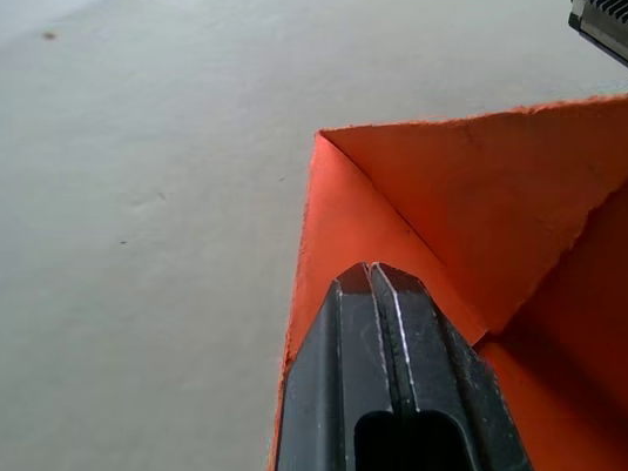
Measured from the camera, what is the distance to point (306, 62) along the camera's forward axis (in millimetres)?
162

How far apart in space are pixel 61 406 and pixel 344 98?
0.385 feet

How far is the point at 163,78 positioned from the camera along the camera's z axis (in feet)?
0.488

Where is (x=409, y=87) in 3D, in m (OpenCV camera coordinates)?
(0.033, -0.052, 0.162)

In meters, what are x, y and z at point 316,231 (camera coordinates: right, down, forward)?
(0.001, -0.001, 0.117)

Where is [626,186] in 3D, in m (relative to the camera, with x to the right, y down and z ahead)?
(0.044, -0.007, 0.062)

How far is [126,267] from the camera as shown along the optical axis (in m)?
0.106

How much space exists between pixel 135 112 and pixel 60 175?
0.030 m

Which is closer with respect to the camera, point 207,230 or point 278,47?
point 207,230

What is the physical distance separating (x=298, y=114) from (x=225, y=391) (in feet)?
0.290

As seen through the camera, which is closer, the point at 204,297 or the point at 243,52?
the point at 204,297

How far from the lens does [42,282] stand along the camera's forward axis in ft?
0.331

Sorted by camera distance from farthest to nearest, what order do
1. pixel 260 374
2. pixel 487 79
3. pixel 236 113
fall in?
pixel 487 79 → pixel 236 113 → pixel 260 374

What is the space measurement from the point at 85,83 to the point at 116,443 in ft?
0.353

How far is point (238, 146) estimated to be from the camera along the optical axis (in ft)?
0.440

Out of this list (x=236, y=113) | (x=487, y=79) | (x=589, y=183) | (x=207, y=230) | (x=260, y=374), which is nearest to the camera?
(x=589, y=183)

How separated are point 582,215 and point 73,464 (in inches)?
3.77

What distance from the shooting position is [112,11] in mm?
169

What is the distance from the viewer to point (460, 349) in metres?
0.067

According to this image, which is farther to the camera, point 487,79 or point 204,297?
point 487,79

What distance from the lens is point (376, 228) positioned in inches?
4.66

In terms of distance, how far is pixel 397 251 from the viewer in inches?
4.49

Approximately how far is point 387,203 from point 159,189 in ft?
0.196
